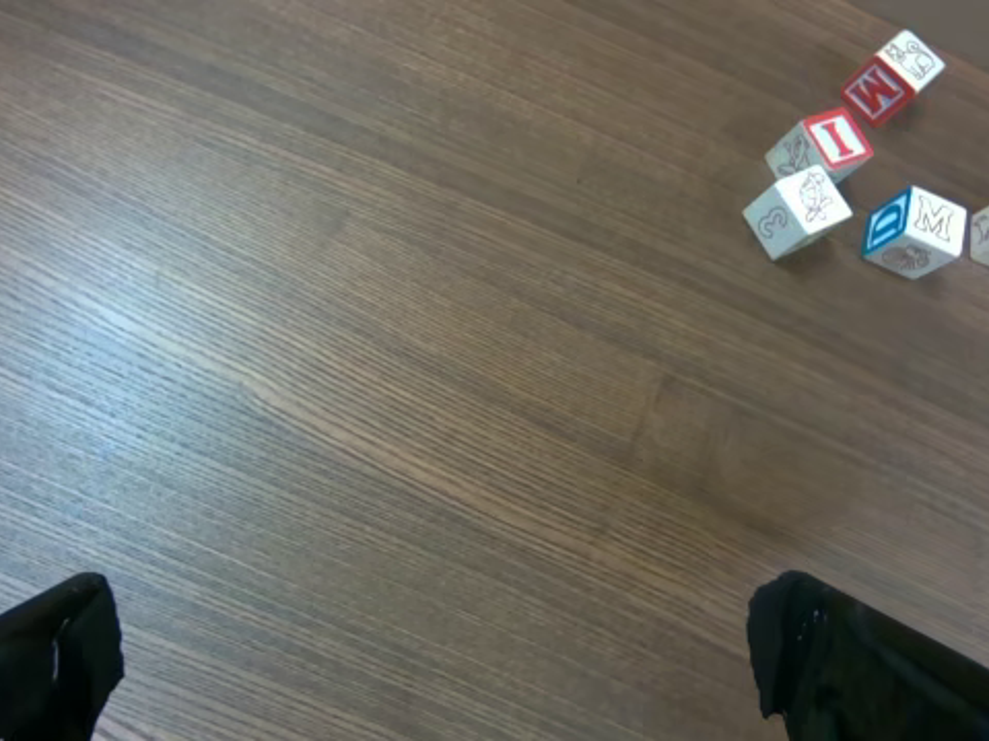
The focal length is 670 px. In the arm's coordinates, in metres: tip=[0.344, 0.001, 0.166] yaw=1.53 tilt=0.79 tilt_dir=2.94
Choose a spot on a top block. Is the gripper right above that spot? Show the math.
Top block: pixel (905, 64)
Where the gripper would land: (373, 598)
Offset right in the image ≈ 0.266 m
Offset up in the image ≈ 0.268 m
Image right, in the arm's axes = (cos(yaw), sin(yaw)) = (cos(1.53), sin(1.53)) = (0.041, 0.999)
Image up, in the arm's axes = (-sin(yaw), cos(yaw)) = (-0.999, 0.041)
Move = offset right * image right + offset up * image up = 0.266 * (0.041, 0.999) + 0.268 * (-0.999, 0.041) = (-0.257, 0.277) m
New position = tip + move = (0.344, 0.001) + (-0.257, 0.277) = (0.087, 0.278) m
Length of the move = sqrt((-0.257)^2 + 0.277^2) = 0.378 m
Lined up (within 0.02 m)? 0.378 >= 0.02, so no
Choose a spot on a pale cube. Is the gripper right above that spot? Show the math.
Pale cube: pixel (800, 208)
Where the gripper would land: (373, 598)
Offset right in the image ≈ 0.191 m
Offset up in the image ≈ 0.175 m
Image right, in the arm's axes = (cos(yaw), sin(yaw)) = (cos(1.53), sin(1.53)) = (0.041, 0.999)
Image up, in the arm's axes = (-sin(yaw), cos(yaw)) = (-0.999, 0.041)
Move = offset right * image right + offset up * image up = 0.191 * (0.041, 0.999) + 0.175 * (-0.999, 0.041) = (-0.167, 0.198) m
New position = tip + move = (0.344, 0.001) + (-0.167, 0.198) = (0.177, 0.199) m
Length of the move = sqrt((-0.167)^2 + 0.198^2) = 0.259 m
Lined up (within 0.02 m)? 0.259 >= 0.02, so no
